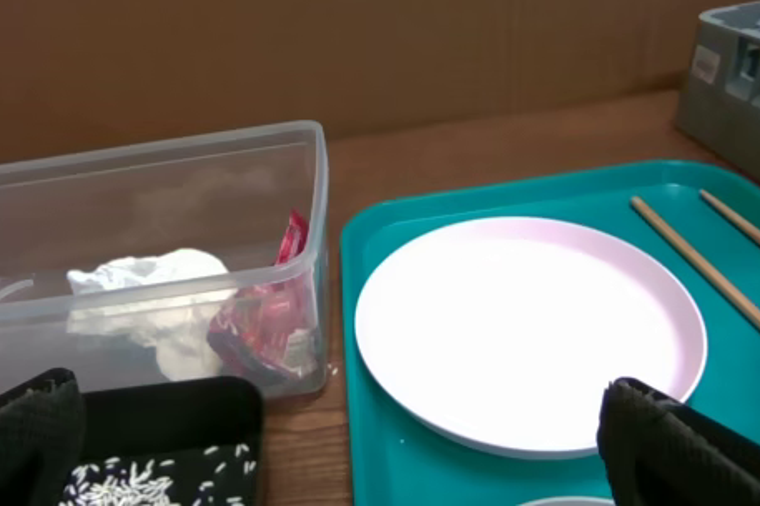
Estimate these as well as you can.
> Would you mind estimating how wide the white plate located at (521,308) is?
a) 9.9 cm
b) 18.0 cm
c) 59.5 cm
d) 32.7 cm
b)
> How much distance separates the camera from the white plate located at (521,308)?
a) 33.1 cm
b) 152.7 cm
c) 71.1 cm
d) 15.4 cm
a)
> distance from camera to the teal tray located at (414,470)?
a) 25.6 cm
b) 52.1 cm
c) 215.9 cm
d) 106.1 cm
a)
